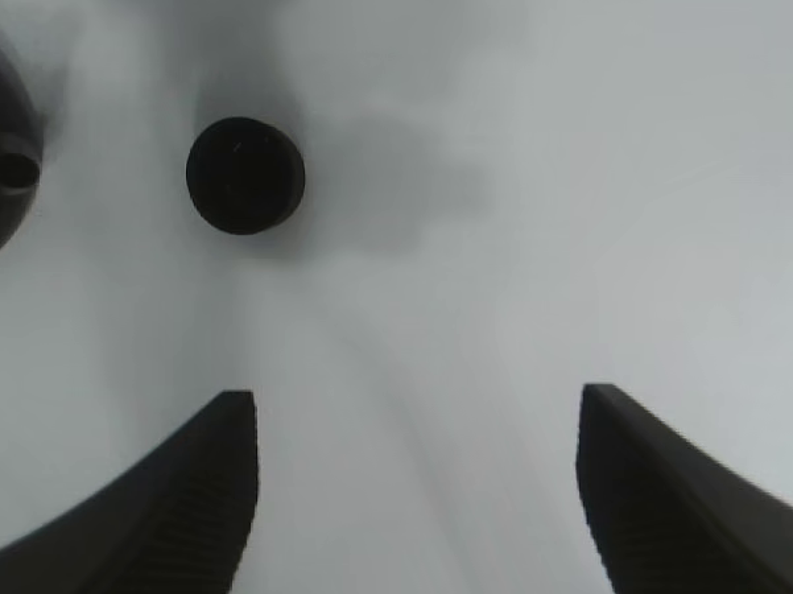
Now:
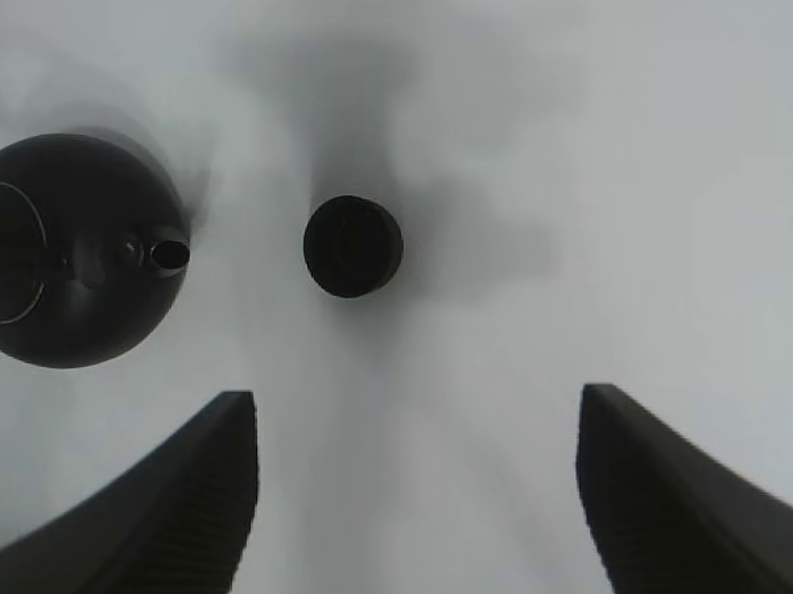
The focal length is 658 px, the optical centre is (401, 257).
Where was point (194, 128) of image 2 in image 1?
[50, 14]
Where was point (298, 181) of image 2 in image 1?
[182, 93]
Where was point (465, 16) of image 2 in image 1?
out of view
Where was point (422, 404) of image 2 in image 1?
[316, 354]
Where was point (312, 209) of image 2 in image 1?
[197, 129]
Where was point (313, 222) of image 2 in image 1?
[199, 146]
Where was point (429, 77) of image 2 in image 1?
out of view
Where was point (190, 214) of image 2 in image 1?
[43, 119]
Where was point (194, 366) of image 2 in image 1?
[47, 300]
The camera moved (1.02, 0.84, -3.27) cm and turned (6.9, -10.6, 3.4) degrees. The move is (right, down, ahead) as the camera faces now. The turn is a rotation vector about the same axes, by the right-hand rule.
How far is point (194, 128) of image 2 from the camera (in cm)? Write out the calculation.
In image 1: (50, 14)
Lens distortion: small
Without the rotation = (50, 14) rotated by (-6.9, 10.6, -3.4) degrees = (193, 131)
Parallax in y = 131 - 128 = 3 px, too small to triangulate
Estimated depth ≈ 38.5 cm
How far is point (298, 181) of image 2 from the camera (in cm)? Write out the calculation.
In image 1: (182, 93)
Lens distortion: small
Without the rotation = (182, 93) rotated by (-6.9, 10.6, -3.4) degrees = (308, 189)
Parallax in x = 308 - 298 = 10 px
Pixels from centre = 308 - 401 = -93 px
Depth = (focal length * move right - pixels from centre * move ahead) / parallax = (658 * 1.02 - (-93) * (-3.27)) / 10 = (671.16 - 304.11) / 10 = 367.05 / 10 = 36.7 cm
